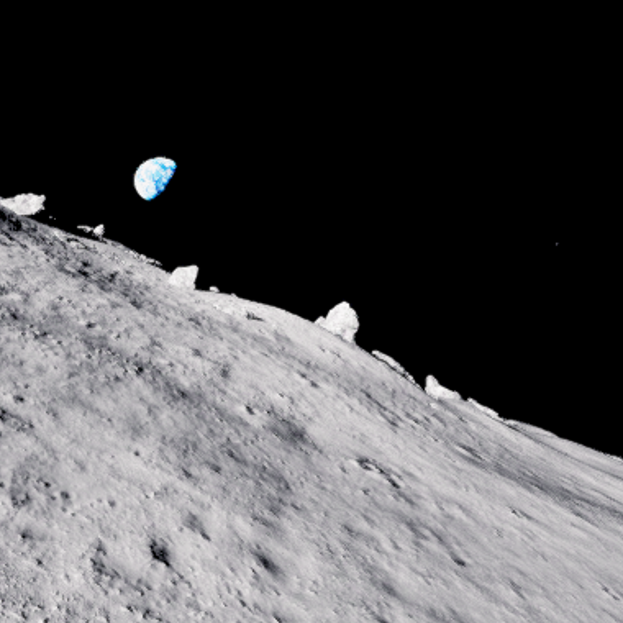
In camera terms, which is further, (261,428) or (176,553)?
(261,428)

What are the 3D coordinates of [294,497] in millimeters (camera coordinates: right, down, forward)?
(-387, 4665, 12895)

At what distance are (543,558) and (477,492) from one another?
443 cm

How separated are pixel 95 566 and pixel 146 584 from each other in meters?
0.82

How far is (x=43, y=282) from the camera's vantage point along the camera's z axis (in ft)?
90.4

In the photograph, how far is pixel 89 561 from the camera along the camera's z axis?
8.17 meters

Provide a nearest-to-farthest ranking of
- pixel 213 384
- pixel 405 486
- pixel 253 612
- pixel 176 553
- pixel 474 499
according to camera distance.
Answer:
1. pixel 253 612
2. pixel 176 553
3. pixel 405 486
4. pixel 474 499
5. pixel 213 384

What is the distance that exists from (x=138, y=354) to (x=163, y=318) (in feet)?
31.4

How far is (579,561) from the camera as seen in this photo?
15.1 m

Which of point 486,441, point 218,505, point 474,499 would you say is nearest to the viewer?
point 218,505

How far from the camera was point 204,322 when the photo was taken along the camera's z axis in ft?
113

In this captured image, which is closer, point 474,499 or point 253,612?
point 253,612

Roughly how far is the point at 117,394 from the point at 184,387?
127 inches

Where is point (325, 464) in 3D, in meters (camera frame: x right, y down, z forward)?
(0.48, 4.79, 16.00)

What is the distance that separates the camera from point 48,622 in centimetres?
675

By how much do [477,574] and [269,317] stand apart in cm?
3226

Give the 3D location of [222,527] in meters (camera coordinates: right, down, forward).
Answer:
(-1.74, 4.33, 10.43)

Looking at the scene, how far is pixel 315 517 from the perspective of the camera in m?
12.2

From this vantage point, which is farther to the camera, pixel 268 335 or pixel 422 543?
pixel 268 335

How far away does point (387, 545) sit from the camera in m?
12.0

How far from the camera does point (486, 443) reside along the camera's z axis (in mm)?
31412

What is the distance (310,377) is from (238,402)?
9.98m

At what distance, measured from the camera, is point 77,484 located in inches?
406
